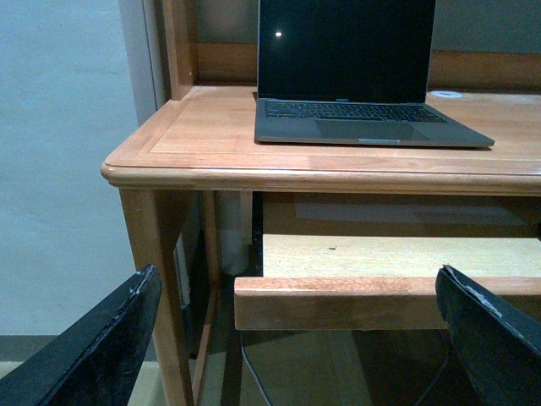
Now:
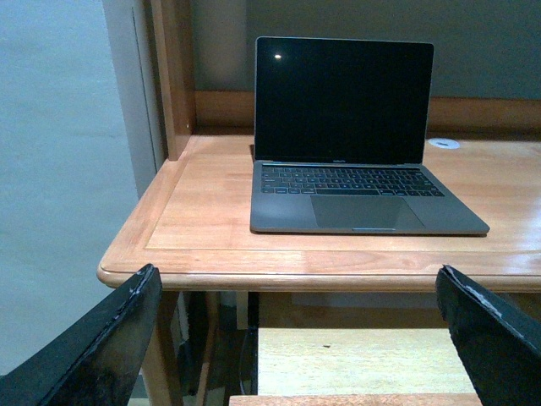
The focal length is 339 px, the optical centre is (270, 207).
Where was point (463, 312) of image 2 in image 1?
on the gripper
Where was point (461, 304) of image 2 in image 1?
on the gripper
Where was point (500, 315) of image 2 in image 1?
on the gripper
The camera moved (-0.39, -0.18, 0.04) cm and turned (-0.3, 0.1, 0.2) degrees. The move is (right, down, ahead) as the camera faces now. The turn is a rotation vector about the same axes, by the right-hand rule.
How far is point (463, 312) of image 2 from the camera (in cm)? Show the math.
Same point in image 1: it moves with the camera, so can't triangulate
Estimated depth ≈ 8.6 cm
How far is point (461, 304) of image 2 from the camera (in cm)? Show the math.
Same point in image 1: it moves with the camera, so can't triangulate
Estimated depth ≈ 8.7 cm
